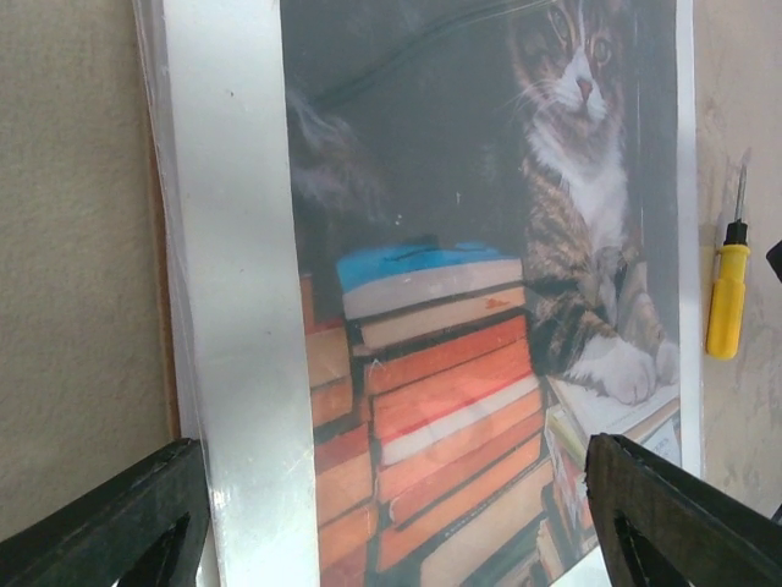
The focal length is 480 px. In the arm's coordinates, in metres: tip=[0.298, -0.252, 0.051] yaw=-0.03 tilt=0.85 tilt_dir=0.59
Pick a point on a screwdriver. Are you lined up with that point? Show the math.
Screwdriver: pixel (723, 336)
Going straight down, the gripper lands at: (311, 431)
Offset right in the image ~ 0.332 m
Offset up in the image ~ 0.003 m
Image right, in the arm's axes = (cos(yaw), sin(yaw)) = (cos(-0.03), sin(-0.03)) = (1.000, -0.030)
Image up, in the arm's axes = (-sin(yaw), cos(yaw)) = (0.030, 1.000)
Move = offset right * image right + offset up * image up = 0.332 * (1.000, -0.030) + 0.003 * (0.030, 1.000) = (0.332, -0.007) m
Target = tip + move = (0.298, -0.252) + (0.332, -0.007) = (0.630, -0.259) m
Length of the move = sqrt(0.332**2 + (-0.007)**2) = 0.332 m
Lined up (within 0.02 m)? 0.332 >= 0.02, so no
